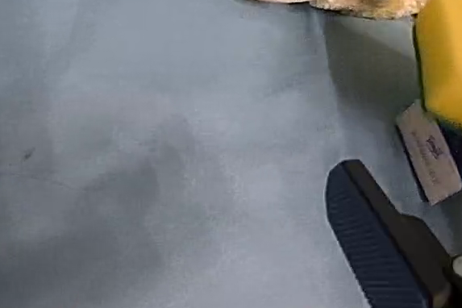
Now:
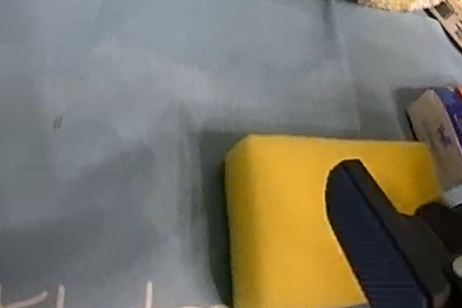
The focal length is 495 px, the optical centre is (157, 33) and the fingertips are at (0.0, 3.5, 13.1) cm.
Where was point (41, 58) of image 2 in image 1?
[13, 86]
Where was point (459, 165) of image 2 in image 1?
[452, 176]
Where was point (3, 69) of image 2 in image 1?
out of view
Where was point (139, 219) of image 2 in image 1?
[116, 247]
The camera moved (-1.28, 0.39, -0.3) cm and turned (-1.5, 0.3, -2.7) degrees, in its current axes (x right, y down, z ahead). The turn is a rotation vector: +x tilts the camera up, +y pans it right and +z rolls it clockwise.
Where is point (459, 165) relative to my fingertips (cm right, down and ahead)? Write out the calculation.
In image 1: (452, 176)
Lens distortion: too large to triangulate
Estimated depth ≈ 20.4 cm
Right of the camera ≈ 14.9 cm
Down from the camera ≈ 6.5 cm
From the fingertips = (right, down, depth) - fingertips = (14.9, 6.5, 20.4) - (0.0, 3.5, 13.1) = (14.9, 3.0, 7.3) cm
Between the fingers? no
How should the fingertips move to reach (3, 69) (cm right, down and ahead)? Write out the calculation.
In image 1: out of view, so can't triangulate
Estimated depth ≈ 17.1 cm
Right of the camera ≈ -5.5 cm
Down from the camera ≈ 1.3 cm
From the fingertips = (right, down, depth) - fingertips = (-5.5, 1.3, 17.1) - (0.0, 3.5, 13.1) = (-5.5, -2.2, 4.0) cm
Between the fingers? no
